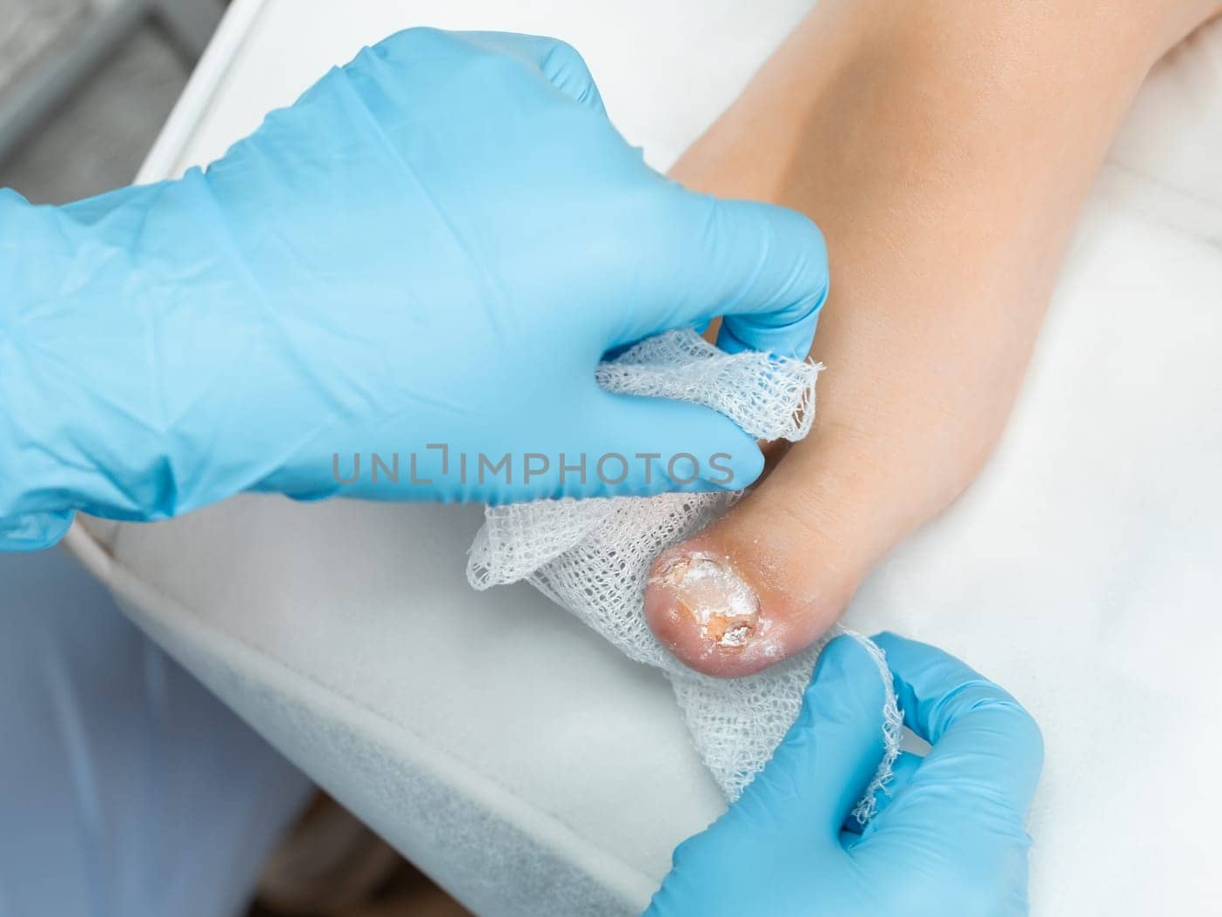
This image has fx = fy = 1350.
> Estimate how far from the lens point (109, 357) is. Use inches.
Approximately 9.5 inches.
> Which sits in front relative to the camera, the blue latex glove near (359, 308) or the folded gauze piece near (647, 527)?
It's the blue latex glove.
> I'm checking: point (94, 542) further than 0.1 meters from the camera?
Yep
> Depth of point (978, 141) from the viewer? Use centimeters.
Approximately 31.0 centimeters.
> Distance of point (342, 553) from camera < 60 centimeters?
Yep
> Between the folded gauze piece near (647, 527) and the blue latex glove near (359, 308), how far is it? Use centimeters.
My estimate is 8.6 centimeters.
